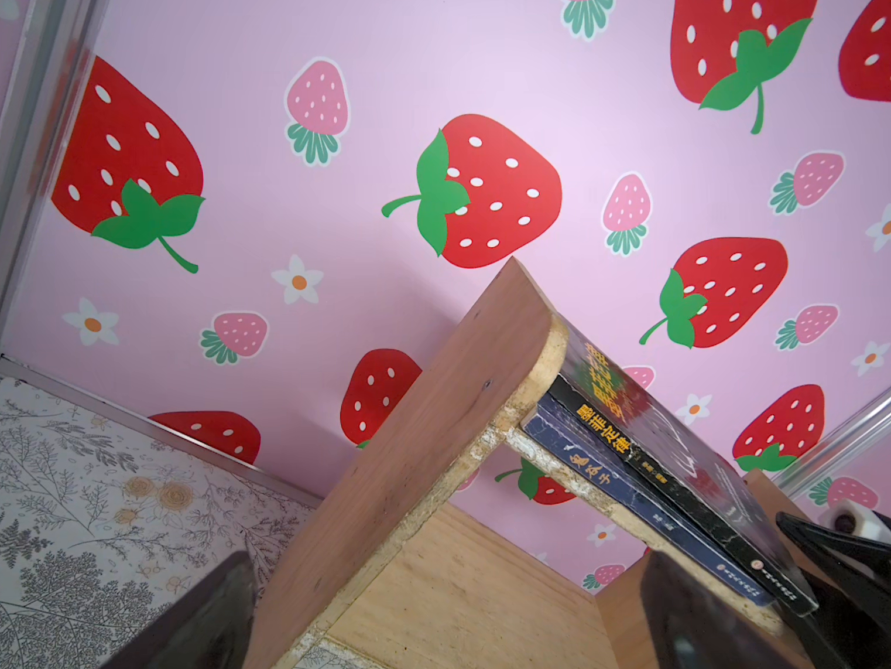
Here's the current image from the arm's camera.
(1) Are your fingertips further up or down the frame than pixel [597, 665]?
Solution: Up.
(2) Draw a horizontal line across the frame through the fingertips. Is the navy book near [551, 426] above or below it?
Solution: Above.
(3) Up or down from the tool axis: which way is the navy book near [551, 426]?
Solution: Down.
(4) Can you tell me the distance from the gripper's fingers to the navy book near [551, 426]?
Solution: Approximately 5.2 in.
